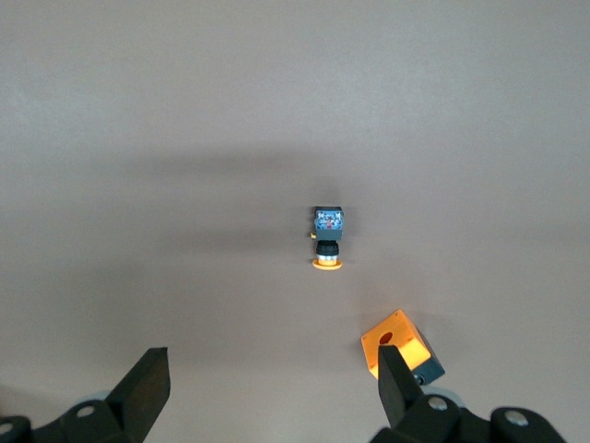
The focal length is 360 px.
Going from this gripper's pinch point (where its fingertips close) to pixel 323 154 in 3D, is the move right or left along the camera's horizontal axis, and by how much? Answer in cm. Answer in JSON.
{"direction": "right", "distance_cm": 4.3}

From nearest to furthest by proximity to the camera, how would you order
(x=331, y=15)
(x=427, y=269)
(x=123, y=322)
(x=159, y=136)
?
(x=331, y=15) → (x=159, y=136) → (x=427, y=269) → (x=123, y=322)

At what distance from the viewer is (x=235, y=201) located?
465 millimetres

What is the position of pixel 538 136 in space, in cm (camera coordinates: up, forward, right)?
(10.6, 43.3, 29.6)

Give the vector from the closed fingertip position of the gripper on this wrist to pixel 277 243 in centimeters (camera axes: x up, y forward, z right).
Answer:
(3.3, 31.4, -1.5)

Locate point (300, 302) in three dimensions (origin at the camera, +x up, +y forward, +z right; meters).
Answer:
(-0.111, 0.499, 0.005)

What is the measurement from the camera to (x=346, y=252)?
18.86 inches

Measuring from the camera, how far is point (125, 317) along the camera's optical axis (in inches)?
20.17

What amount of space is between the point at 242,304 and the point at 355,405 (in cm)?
23.6

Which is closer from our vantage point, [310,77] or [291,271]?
[310,77]

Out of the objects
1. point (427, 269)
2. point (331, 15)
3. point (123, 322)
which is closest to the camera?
point (331, 15)

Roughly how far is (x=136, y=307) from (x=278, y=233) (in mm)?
233

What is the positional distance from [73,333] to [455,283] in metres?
0.554

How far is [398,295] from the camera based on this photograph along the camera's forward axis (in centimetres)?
49.3

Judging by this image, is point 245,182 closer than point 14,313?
Yes

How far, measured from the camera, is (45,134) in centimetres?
44.8

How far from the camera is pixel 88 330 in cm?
51.9

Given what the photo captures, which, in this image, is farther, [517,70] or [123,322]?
[123,322]

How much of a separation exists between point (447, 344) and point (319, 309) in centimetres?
19.3

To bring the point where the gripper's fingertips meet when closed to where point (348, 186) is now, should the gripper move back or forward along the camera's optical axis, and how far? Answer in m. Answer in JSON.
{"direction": "forward", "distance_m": 0.293}

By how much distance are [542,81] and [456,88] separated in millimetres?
100

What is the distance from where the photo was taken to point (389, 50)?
41.3 centimetres

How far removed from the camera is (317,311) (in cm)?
50.2

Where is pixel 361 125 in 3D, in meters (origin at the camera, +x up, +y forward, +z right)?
(0.120, 0.436, 0.079)

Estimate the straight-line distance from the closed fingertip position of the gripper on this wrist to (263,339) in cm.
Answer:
37.0

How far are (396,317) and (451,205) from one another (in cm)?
16.6

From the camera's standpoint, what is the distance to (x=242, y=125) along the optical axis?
0.440m
